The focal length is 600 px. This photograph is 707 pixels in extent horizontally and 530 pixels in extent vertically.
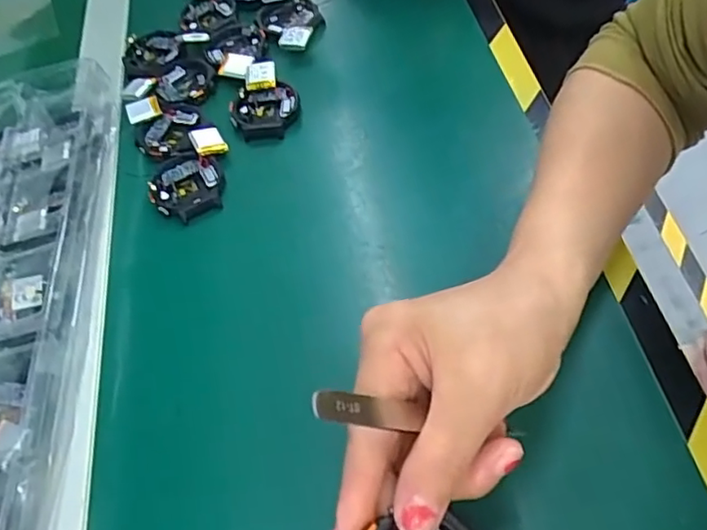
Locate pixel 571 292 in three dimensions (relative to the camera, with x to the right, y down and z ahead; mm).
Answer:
(85, 11, 235)

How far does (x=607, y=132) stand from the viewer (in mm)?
302

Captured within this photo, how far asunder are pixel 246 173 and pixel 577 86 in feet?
0.697

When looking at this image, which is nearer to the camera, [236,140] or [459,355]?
[459,355]

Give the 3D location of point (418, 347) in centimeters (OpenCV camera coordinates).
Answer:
(2.3, 3.0, 21.6)

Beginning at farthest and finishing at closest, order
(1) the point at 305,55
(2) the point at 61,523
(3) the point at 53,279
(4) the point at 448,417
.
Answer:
(1) the point at 305,55
(3) the point at 53,279
(2) the point at 61,523
(4) the point at 448,417

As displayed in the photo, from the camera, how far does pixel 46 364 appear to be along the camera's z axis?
33.0cm

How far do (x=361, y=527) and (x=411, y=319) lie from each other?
2.89 inches

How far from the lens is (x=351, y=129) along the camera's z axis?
16.49 inches

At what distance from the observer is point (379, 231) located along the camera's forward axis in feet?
1.196

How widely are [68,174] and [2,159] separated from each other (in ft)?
0.180

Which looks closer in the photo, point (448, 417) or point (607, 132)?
point (448, 417)

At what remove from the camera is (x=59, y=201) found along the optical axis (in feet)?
1.305

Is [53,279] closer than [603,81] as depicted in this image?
No

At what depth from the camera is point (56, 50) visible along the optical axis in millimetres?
539

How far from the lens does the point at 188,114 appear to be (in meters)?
0.438

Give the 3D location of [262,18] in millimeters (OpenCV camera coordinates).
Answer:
(-73, -199, 484)

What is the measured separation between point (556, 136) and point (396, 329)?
0.161 meters

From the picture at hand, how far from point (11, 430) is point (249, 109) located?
25.6 cm

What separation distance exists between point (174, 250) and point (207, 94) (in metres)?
0.139

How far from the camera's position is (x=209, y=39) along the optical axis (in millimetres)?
475

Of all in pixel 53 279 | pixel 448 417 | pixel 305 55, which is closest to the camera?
pixel 448 417

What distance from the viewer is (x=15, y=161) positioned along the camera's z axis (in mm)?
417
